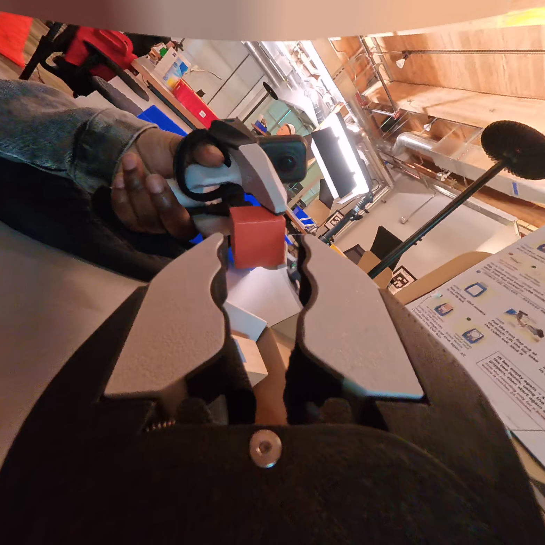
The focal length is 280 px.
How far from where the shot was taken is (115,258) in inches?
10.28

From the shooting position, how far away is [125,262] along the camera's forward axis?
268mm

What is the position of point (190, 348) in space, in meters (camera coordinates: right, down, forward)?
(-0.021, 0.019, 0.073)

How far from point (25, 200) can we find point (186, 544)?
0.885 ft

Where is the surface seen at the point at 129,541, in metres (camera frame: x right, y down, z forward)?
(-0.021, 0.038, 0.042)

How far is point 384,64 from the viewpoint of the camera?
174.56 inches

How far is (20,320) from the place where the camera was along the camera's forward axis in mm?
172

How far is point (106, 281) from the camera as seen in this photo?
25.0cm

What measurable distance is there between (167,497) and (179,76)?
222.3 centimetres

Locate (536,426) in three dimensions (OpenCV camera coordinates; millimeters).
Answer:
(349, 199, 398)

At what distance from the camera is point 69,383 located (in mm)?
65

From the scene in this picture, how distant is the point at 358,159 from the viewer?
87.9 centimetres

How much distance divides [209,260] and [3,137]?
0.254m

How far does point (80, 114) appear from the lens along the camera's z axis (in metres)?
0.223

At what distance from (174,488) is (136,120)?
0.261m

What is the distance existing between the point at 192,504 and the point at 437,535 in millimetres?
36

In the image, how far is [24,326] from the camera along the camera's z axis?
0.564ft

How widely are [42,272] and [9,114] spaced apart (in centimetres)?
13.9
